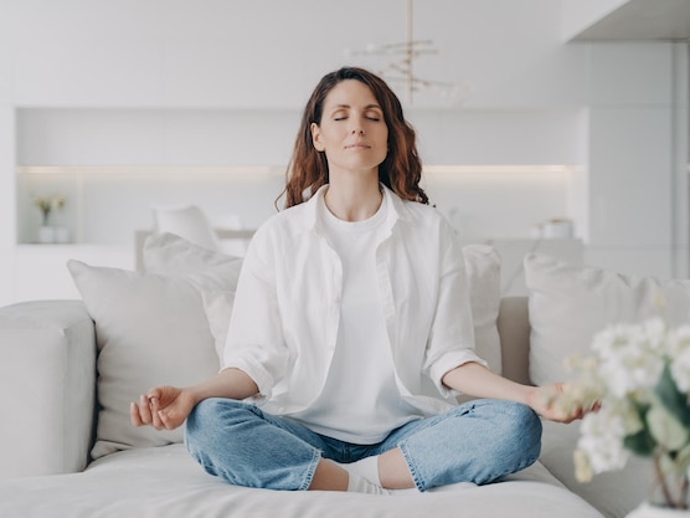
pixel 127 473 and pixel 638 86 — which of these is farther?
pixel 638 86

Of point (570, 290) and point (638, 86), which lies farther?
point (638, 86)

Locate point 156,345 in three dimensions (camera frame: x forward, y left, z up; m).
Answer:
(2.29, 0.43, -0.20)

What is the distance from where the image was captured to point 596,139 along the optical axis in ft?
23.0

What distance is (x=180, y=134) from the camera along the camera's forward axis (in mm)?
7019

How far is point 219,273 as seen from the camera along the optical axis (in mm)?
2507

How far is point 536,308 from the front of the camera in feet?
8.18

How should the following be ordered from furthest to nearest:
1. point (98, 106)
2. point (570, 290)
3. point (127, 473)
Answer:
point (98, 106), point (570, 290), point (127, 473)

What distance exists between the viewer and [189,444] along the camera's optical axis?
6.08 feet

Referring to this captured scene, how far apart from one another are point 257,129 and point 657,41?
2.89 meters

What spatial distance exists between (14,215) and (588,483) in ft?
18.3

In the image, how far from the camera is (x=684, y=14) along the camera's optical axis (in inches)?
249

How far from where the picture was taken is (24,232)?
7038 mm

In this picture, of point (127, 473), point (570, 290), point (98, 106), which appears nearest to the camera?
point (127, 473)

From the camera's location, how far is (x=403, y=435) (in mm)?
2038

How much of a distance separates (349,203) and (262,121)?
4.88m

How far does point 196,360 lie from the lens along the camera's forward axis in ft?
7.56

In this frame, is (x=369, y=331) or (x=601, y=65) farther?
(x=601, y=65)

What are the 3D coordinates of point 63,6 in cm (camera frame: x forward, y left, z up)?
(679, 192, 172)

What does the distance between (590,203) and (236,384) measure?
5.40 meters

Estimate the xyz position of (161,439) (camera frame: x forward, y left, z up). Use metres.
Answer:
(2.27, 0.42, -0.41)

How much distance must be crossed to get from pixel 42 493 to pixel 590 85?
19.6 ft

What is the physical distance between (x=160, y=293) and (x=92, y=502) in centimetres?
78
